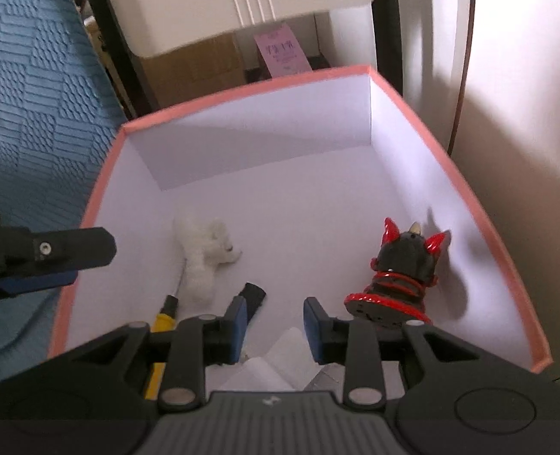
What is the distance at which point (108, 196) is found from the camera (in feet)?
0.940

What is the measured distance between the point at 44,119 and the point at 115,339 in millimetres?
398

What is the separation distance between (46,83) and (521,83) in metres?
0.534

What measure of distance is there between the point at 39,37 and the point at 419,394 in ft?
1.447

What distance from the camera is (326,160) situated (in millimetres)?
392

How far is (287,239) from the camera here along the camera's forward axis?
33.1cm

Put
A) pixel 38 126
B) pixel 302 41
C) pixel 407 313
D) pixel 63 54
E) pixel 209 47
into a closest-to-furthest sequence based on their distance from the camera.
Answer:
pixel 407 313, pixel 63 54, pixel 38 126, pixel 209 47, pixel 302 41

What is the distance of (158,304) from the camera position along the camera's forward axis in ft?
1.005

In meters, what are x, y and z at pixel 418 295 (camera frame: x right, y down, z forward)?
(0.104, 0.050, 0.218)

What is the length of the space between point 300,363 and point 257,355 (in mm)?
50

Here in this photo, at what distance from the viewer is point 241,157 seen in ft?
1.288

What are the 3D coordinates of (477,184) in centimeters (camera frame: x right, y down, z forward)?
(26.7, -5.8, 36.8)

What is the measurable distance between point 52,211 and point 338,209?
1.410 ft

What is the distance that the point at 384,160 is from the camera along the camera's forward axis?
36.1 cm

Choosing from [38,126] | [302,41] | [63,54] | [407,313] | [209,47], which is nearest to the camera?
[407,313]

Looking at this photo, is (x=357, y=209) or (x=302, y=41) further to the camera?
(x=302, y=41)

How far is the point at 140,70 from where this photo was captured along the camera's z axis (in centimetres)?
31.3

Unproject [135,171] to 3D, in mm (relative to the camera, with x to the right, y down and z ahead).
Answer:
(-174, -68, 352)

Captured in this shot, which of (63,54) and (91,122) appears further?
(91,122)

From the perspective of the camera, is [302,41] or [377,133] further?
[302,41]

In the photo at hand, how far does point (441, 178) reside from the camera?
22.2 cm

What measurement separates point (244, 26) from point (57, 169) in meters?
0.324

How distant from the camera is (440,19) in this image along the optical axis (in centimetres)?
29.9
